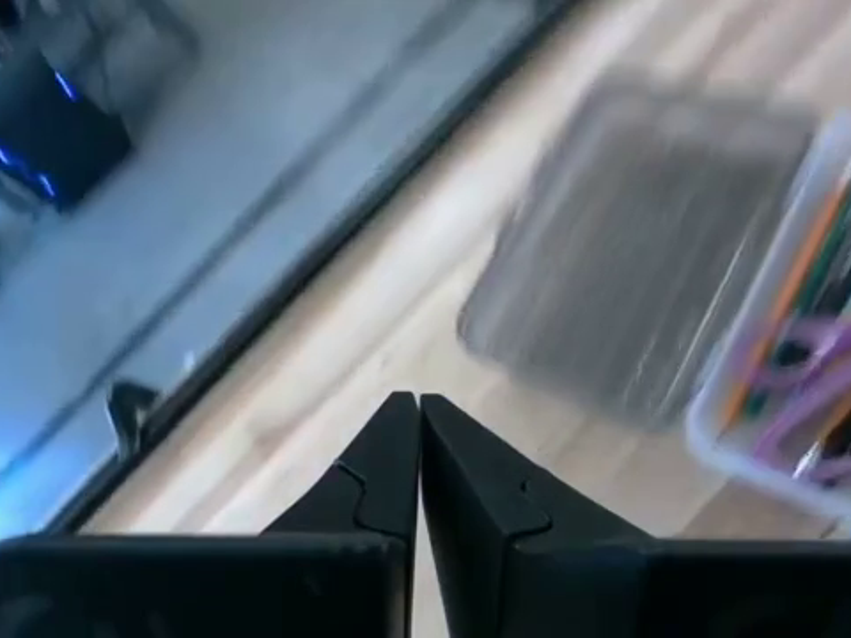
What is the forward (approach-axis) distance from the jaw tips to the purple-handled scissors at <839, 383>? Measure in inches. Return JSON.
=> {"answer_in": 6.2}
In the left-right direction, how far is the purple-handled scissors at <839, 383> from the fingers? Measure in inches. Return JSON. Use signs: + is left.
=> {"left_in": -8.7}
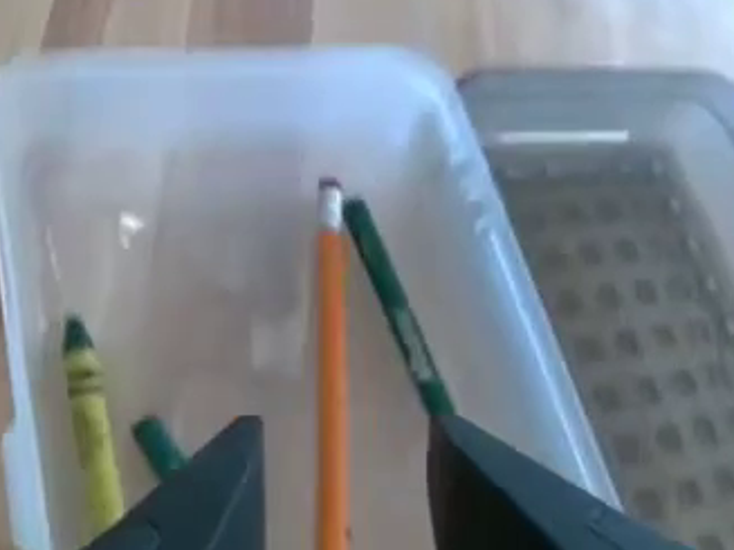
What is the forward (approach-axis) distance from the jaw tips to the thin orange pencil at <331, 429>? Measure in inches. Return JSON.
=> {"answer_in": 3.0}
